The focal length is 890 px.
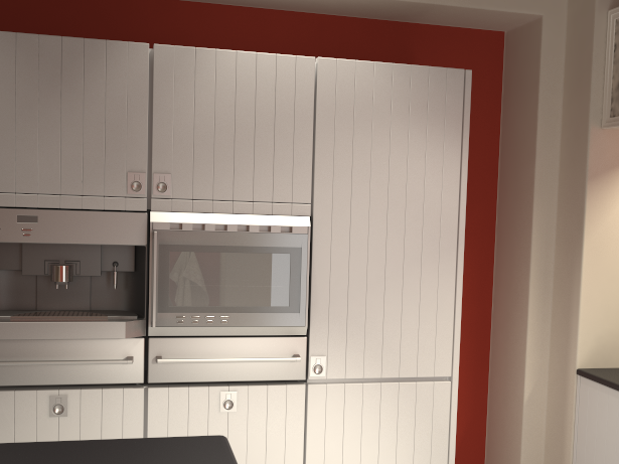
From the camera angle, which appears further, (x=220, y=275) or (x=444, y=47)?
(x=444, y=47)

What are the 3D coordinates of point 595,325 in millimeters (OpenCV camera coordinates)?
(1267, 414, 3858)

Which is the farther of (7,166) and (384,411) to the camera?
(384,411)

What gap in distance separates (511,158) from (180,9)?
1702 mm

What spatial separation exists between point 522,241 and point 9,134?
7.48 ft

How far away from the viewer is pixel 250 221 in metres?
3.49

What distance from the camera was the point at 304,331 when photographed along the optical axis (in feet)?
11.7

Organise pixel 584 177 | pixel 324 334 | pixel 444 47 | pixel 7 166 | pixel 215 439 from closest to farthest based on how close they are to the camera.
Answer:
pixel 215 439
pixel 7 166
pixel 324 334
pixel 584 177
pixel 444 47

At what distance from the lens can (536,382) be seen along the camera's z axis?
4.11 metres

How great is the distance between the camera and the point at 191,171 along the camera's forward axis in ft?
11.4

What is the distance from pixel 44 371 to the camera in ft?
11.1

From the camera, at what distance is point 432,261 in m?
3.66

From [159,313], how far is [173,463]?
1.21 metres

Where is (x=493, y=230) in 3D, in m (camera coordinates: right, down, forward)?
(0.94, -0.01, 4.49)

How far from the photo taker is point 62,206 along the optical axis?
3375mm

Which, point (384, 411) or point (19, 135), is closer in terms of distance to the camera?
point (19, 135)

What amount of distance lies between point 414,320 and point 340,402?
450 mm

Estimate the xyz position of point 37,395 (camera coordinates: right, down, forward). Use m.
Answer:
(-1.00, 0.61, 3.38)

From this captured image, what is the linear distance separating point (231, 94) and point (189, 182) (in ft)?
1.23

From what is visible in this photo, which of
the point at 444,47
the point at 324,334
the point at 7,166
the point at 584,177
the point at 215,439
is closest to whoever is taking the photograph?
the point at 215,439

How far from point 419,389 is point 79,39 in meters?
1.89

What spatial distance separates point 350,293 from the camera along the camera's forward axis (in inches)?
142

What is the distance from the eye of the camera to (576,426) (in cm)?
384
